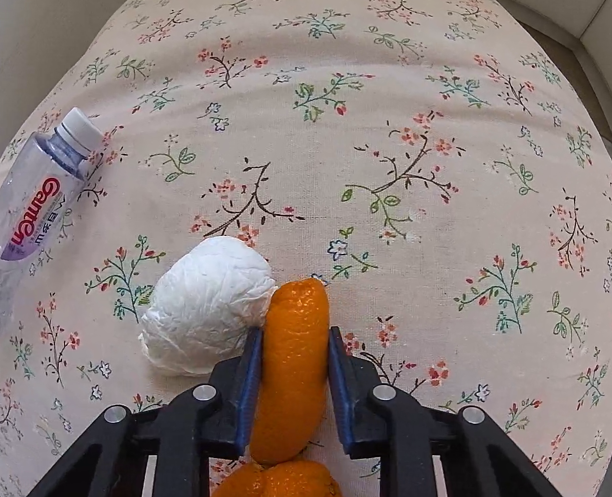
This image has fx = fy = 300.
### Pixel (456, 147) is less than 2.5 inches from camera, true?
nope

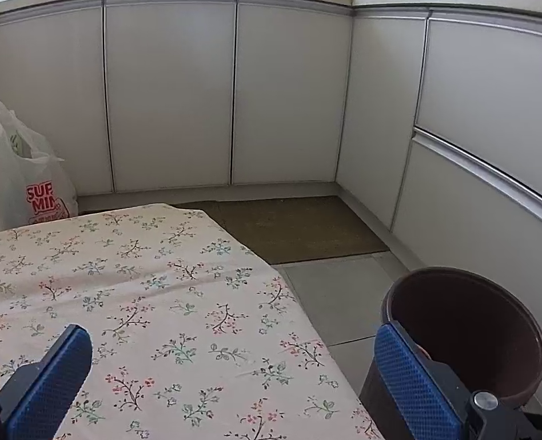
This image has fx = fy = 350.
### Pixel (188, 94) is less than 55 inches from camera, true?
yep

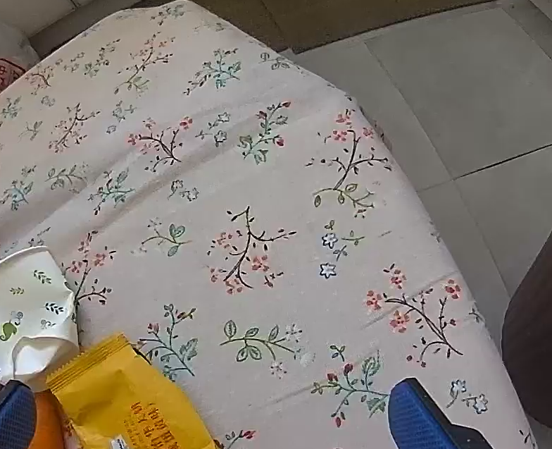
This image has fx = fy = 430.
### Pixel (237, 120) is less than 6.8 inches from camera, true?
nope

